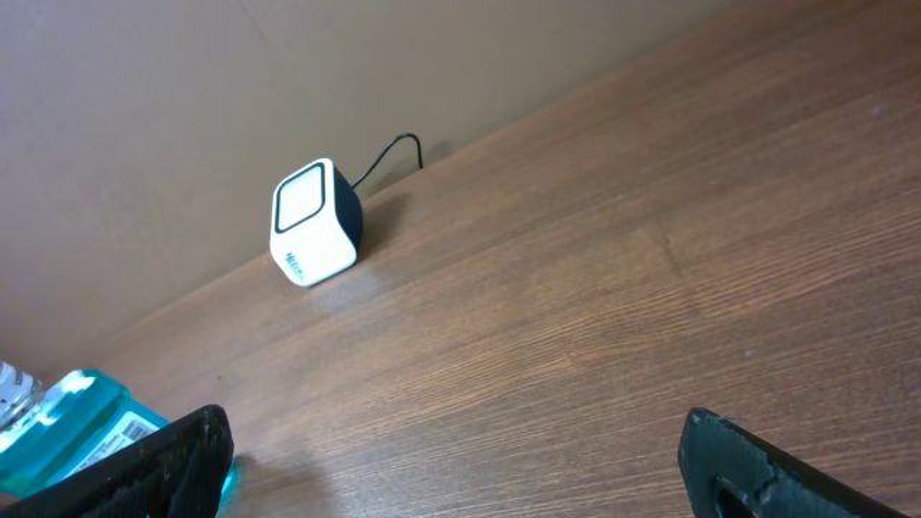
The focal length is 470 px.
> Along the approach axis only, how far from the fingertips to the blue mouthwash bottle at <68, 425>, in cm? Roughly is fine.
14 cm.
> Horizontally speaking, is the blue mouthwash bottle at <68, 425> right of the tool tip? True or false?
False.
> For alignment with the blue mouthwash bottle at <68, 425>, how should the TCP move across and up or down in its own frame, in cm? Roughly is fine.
24 cm left, then 14 cm down.
